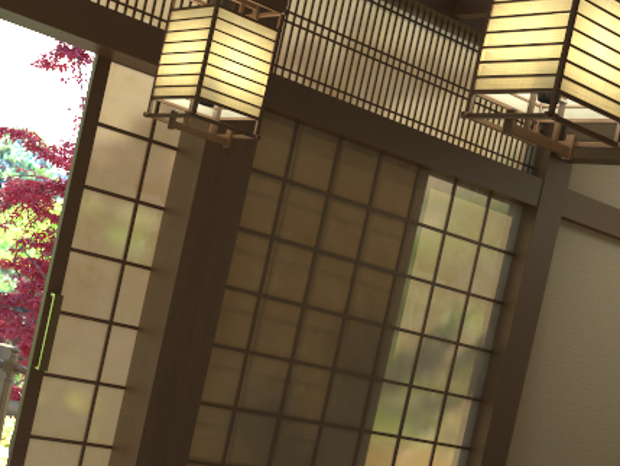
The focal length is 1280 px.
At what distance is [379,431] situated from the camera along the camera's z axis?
19.7ft

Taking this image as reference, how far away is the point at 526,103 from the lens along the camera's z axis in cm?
272

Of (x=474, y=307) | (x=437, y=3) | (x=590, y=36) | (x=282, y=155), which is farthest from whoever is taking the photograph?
(x=474, y=307)

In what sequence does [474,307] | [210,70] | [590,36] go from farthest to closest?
[474,307], [210,70], [590,36]

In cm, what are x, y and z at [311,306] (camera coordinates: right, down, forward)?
(1, 32, 567)

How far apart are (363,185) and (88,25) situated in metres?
1.59

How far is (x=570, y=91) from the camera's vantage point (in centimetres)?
248

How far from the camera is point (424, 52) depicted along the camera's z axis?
19.7 ft

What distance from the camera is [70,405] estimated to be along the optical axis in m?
5.04

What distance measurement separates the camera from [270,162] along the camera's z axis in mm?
5470

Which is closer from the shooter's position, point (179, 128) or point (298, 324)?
point (179, 128)

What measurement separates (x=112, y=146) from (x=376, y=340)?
1622 mm

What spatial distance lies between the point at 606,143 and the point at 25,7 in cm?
264

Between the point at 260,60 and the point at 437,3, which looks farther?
the point at 437,3

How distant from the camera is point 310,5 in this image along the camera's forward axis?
5.55 m

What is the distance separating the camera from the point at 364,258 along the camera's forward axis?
231 inches

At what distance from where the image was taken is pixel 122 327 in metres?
5.18

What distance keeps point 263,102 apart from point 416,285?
2755 mm

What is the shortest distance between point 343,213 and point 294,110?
1.91 ft

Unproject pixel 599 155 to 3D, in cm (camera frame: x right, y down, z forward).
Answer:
(139, -37, 631)

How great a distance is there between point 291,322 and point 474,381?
4.13 ft

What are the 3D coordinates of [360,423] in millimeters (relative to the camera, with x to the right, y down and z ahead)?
(236, 884, 5926)

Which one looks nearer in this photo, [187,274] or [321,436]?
[187,274]
